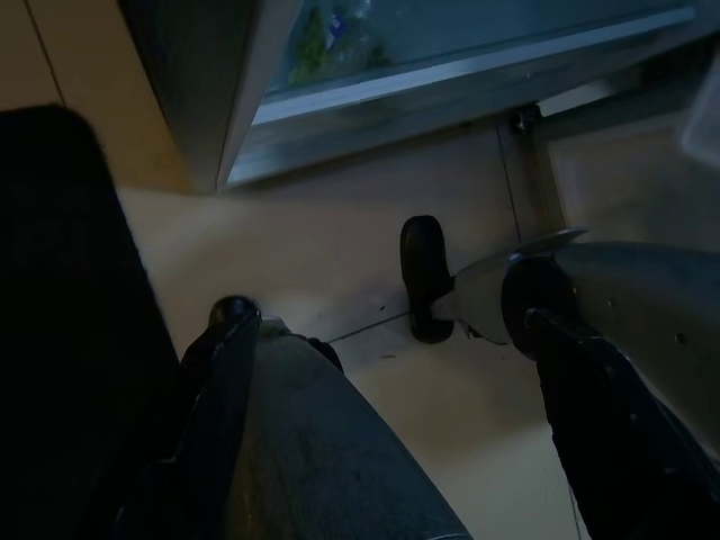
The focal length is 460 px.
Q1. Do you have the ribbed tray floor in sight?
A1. no

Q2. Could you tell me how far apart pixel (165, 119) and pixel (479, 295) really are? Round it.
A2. 41 cm

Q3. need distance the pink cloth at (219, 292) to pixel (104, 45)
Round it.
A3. pink cloth not visible

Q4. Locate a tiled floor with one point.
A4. (336, 246)

